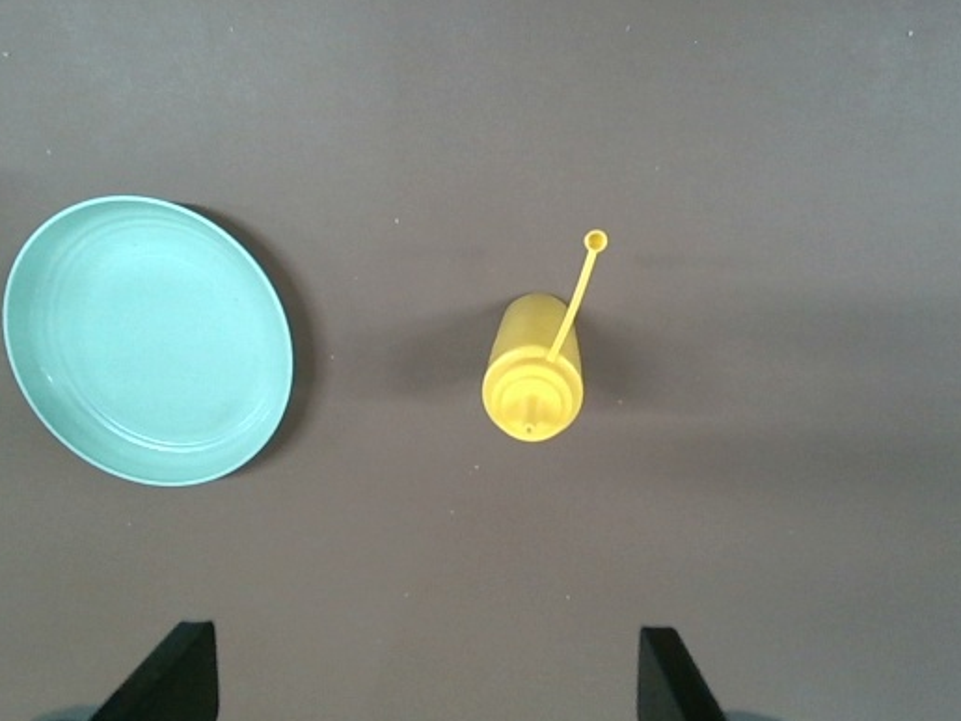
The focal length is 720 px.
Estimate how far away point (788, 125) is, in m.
0.425
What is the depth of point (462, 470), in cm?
51.1
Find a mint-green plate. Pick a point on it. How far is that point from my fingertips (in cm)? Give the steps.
Where the fingertips would meet: pixel (434, 641), depth ≈ 16.4 cm
Mint-green plate: pixel (148, 334), depth ≈ 49.4 cm
Forward = object depth - fingertip depth = 49.4 - 16.4 = 33.0 cm
Right of the fingertips ≈ -21.9 cm
Down from the fingertips ≈ -9.1 cm
Distance = sqrt(forward^2 + right^2 + down^2) = sqrt(33.0^2 + (-21.9)^2 + (-9.1)^2) = 40.6 cm
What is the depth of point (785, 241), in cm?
44.5
